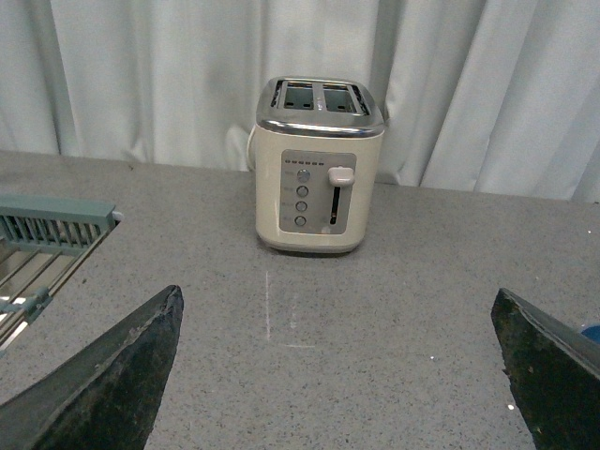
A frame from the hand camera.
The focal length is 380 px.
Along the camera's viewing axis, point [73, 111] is 668 millimeters out.
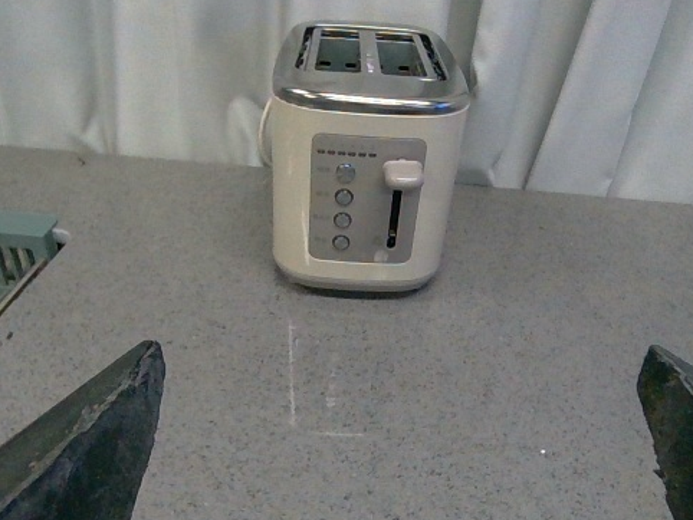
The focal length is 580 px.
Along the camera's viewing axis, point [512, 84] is 626 millimeters out.
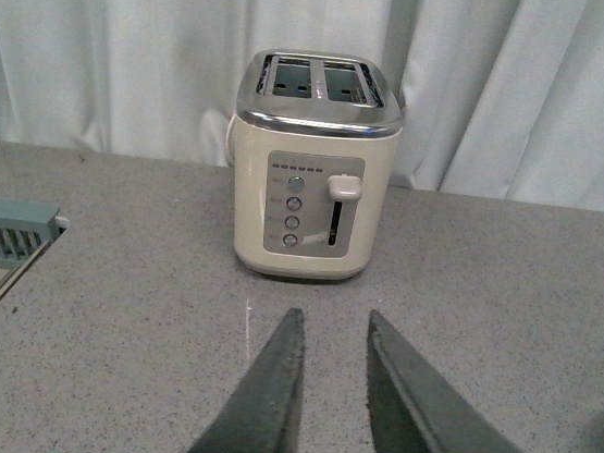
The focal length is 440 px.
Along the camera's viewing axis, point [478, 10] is 541 millimeters out.
